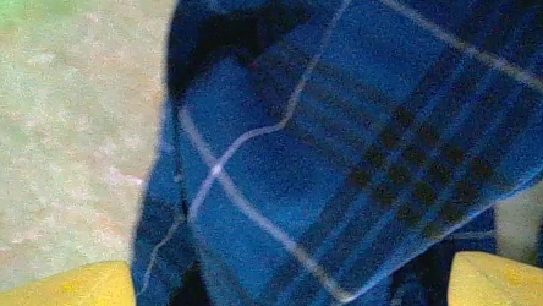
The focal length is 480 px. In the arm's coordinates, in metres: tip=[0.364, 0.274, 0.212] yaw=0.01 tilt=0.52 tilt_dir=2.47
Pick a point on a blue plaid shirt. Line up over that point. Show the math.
Blue plaid shirt: pixel (377, 116)
Going straight down, the gripper lands at: (390, 162)
Gap right in the picture ~ -0.006 m
Gap up in the picture ~ 0.016 m
Picture right, in the arm's axes = (cos(yaw), sin(yaw)) = (cos(0.01), sin(0.01)) = (1.000, 0.010)
Picture up, in the arm's axes = (-sin(yaw), cos(yaw)) = (-0.010, 1.000)
Move = gap right * picture right + gap up * picture up = -0.006 * (1.000, 0.010) + 0.016 * (-0.010, 1.000) = (-0.006, 0.016) m
Goal = tip + move = (0.364, 0.274) + (-0.006, 0.016) = (0.358, 0.290) m
Length of the move = sqrt((-0.006)**2 + 0.016**2) = 0.017 m
Lined up before the move (within 0.02 m)? 0.017 < 0.02, so yes
